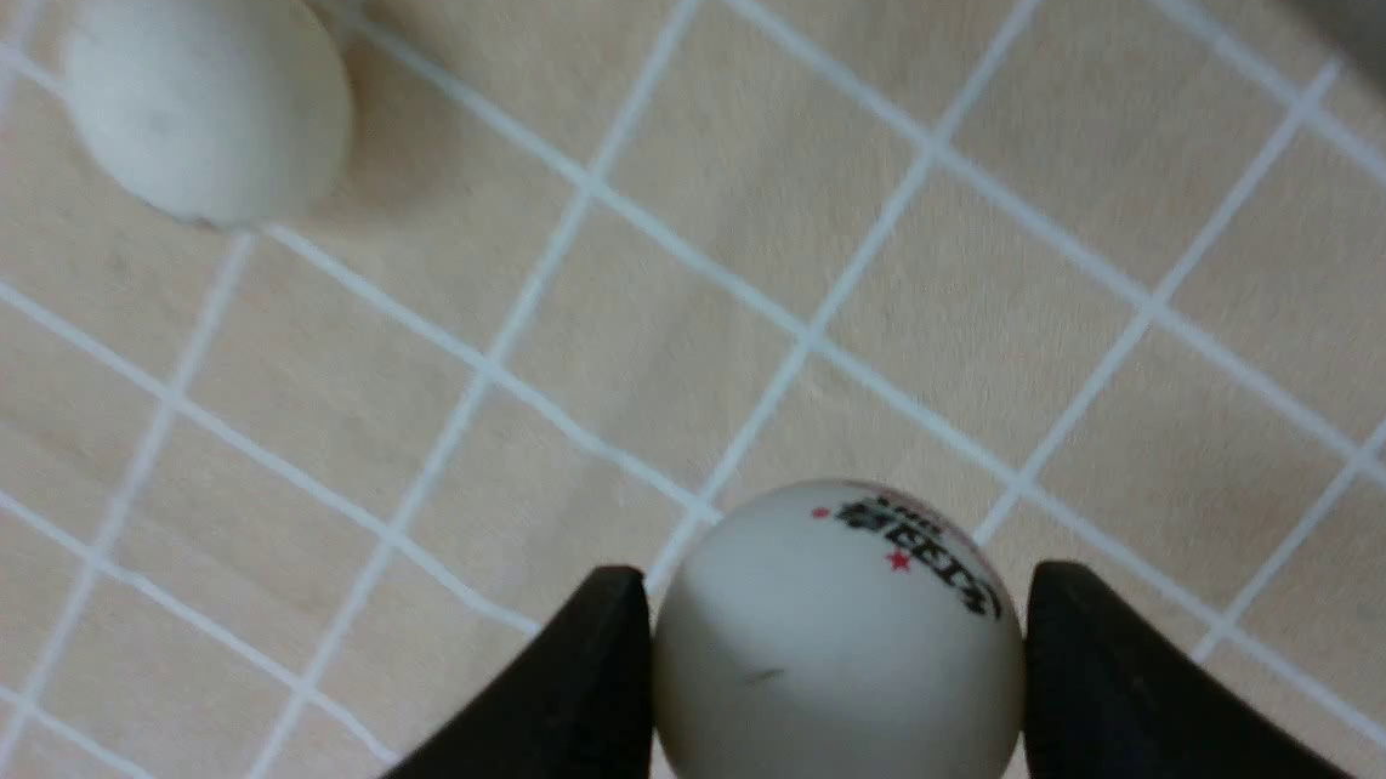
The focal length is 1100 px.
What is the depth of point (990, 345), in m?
0.20
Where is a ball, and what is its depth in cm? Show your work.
Location: (836, 647)
Edge pixels: (657, 629), (1018, 629)
Size in the image = 1018 - 657 = 361 px
True size ~ 3.5 cm
Distance from the camera = focal length * true size / size in the image = 1100 * 3.5 / 361 = 10.7 cm
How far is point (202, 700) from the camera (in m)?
0.23
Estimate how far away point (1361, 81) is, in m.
0.19
